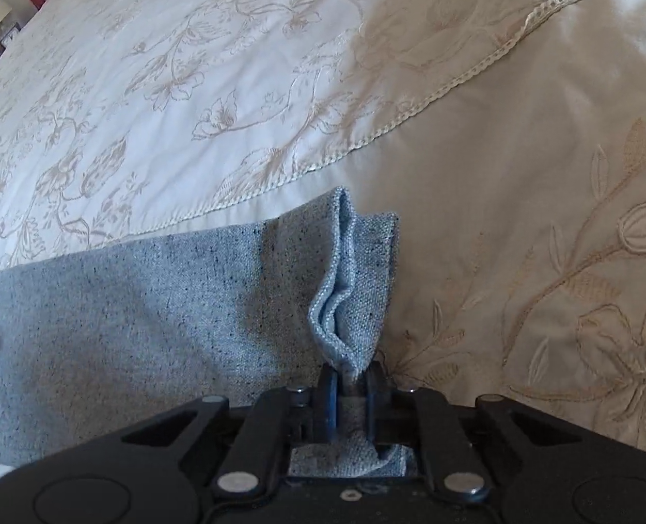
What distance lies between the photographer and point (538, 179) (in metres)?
0.117

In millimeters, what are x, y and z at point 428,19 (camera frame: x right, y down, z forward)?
(65, -161, 210)

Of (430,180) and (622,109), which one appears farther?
(430,180)

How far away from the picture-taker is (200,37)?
14.18 inches

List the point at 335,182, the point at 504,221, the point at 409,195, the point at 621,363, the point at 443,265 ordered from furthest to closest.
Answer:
the point at 335,182 → the point at 409,195 → the point at 443,265 → the point at 504,221 → the point at 621,363

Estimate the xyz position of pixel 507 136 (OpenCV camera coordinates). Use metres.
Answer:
(0.072, -0.051, 0.134)

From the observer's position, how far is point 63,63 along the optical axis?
19.87 inches

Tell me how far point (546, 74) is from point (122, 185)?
12.49 inches

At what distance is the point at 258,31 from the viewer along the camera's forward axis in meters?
0.325

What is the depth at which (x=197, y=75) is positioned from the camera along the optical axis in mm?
327

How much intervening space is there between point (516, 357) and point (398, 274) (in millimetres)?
70

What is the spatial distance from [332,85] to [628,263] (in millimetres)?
228

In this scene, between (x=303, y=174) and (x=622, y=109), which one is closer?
(x=622, y=109)

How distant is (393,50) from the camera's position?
227 millimetres

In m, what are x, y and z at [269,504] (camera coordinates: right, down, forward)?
(-0.009, 0.037, 0.051)

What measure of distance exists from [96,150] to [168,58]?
0.425 ft

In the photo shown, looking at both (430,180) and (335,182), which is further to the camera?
(335,182)

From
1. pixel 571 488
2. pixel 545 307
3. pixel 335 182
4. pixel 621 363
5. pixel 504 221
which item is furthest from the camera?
pixel 335 182

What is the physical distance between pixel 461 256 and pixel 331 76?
0.183m

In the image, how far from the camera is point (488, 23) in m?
0.156

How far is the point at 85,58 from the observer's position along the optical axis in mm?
463

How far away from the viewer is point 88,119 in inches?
14.54

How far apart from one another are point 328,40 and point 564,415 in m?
0.300
